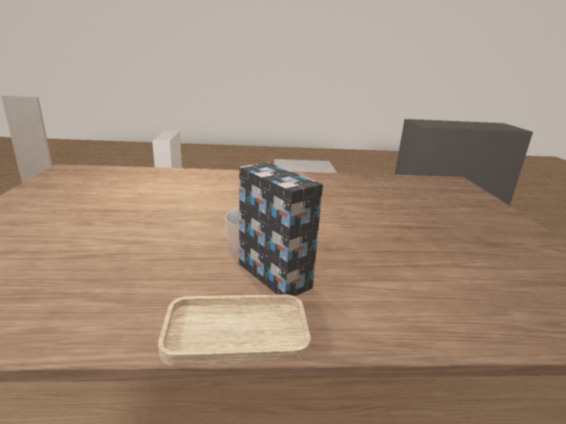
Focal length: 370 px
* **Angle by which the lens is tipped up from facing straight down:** 67 deg
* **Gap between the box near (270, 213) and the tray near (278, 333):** 1.0 cm
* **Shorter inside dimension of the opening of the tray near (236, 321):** 14.3 cm
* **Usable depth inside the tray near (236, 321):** 1.7 cm
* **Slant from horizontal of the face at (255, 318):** 0 deg
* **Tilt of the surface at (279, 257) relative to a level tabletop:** 90 deg
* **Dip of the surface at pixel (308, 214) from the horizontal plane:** 90 deg
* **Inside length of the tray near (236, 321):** 24.8 cm
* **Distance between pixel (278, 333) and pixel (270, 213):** 23.6 cm
